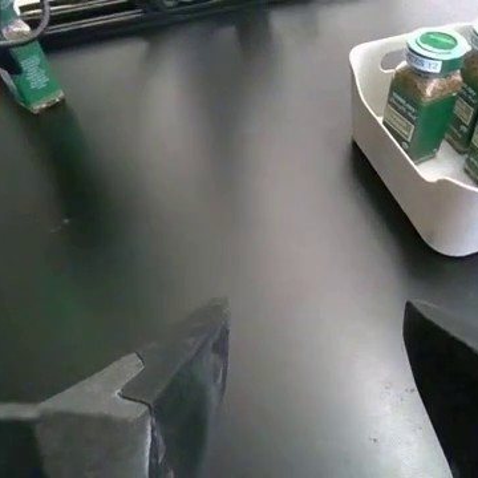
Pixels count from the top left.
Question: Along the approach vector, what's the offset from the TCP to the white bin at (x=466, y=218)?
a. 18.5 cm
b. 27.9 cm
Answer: a.

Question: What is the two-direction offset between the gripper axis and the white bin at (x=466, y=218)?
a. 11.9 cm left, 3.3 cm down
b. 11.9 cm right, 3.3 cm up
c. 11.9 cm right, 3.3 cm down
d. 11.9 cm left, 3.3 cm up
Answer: c.

